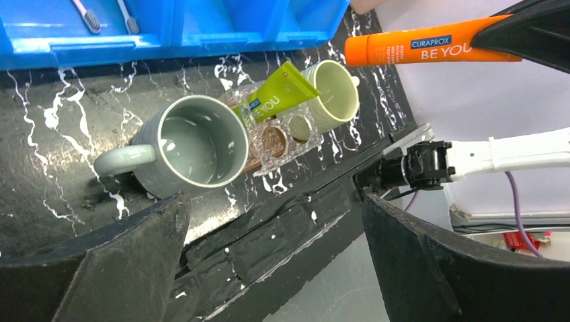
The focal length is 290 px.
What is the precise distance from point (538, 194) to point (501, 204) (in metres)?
0.078

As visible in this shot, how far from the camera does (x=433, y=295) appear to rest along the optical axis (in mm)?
81

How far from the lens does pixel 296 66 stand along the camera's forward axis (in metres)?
0.532

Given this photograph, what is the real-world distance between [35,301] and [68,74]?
335 mm

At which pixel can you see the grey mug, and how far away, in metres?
(191,151), 0.345 metres

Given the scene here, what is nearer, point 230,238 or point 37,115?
point 37,115

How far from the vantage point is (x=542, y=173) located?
0.662 metres

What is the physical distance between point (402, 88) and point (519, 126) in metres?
0.275

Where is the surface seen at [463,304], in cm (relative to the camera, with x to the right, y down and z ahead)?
(4.3, 3.3, 6.7)

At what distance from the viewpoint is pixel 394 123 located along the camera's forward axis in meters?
0.714

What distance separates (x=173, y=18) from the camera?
1.003 ft

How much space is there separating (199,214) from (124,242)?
294 millimetres

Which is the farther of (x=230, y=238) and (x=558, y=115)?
(x=558, y=115)

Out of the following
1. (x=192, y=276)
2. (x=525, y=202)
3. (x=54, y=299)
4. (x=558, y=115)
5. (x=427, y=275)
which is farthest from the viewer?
(x=525, y=202)

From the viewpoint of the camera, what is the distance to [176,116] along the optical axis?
1.053 ft

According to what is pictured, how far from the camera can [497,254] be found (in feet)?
0.232

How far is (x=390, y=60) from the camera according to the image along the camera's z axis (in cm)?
27.2

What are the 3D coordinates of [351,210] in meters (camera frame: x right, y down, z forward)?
(0.138, 0.090, 0.554)
